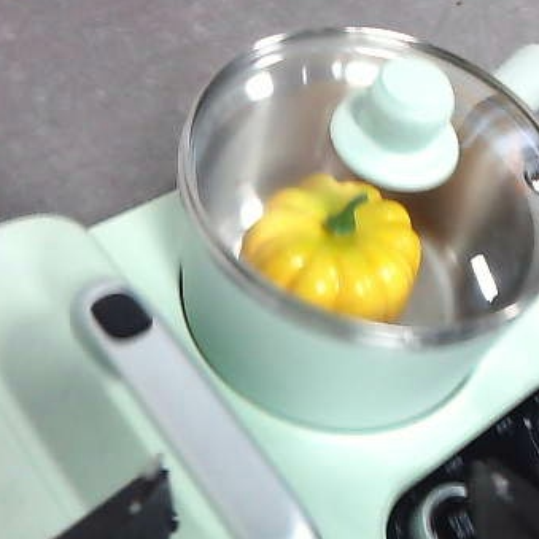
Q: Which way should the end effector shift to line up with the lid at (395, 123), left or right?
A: Hmm, right.
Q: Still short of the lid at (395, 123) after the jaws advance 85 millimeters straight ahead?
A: yes
